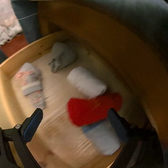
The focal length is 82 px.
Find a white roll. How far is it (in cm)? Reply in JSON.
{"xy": [86, 82], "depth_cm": 18.0}
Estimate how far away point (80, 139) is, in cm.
17.8
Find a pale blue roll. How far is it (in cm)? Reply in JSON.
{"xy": [103, 137], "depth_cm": 14.6}
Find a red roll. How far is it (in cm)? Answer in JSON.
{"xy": [93, 109], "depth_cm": 16.3}
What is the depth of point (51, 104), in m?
0.206
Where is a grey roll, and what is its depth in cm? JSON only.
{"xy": [62, 56], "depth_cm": 22.2}
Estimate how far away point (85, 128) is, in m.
0.170
